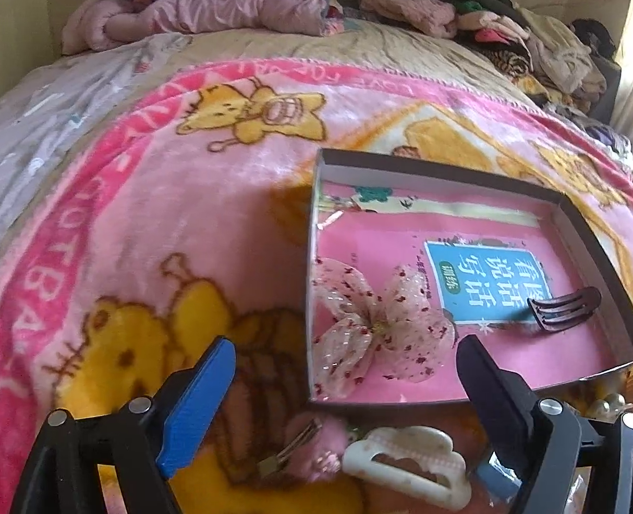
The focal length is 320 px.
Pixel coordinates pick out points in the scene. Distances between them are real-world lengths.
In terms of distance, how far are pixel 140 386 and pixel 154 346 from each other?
0.096 feet

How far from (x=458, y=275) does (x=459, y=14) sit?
1.746 m

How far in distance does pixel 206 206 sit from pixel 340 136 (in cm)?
19.5

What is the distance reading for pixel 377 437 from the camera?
5.63 inches

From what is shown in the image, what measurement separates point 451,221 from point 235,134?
0.881 ft

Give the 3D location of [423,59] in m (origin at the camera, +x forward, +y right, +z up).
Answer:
(0.820, 0.317, 0.615)

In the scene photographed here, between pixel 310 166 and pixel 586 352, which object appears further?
pixel 310 166

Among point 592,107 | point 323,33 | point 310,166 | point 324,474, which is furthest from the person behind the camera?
point 592,107

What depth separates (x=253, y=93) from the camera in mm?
455

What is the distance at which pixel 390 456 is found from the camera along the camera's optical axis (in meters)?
0.137

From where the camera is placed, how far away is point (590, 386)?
0.180 metres

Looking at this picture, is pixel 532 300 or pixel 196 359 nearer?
pixel 196 359

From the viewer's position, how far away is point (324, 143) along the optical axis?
364 mm

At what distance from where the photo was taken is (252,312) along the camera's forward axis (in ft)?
0.705

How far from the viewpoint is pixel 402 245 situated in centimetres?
26.3

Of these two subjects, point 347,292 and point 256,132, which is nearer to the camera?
point 347,292

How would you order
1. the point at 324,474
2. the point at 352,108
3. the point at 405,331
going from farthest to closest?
the point at 352,108 > the point at 405,331 > the point at 324,474

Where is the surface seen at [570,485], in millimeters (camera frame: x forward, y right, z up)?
(36, 49, -46)

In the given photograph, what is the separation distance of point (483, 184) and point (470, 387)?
0.915 ft

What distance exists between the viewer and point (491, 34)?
1106 millimetres

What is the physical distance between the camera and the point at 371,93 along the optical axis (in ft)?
1.629

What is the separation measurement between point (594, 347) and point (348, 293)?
9.48 inches

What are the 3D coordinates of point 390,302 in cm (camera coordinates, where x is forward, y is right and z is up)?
(19.5, 4.6, -2.8)
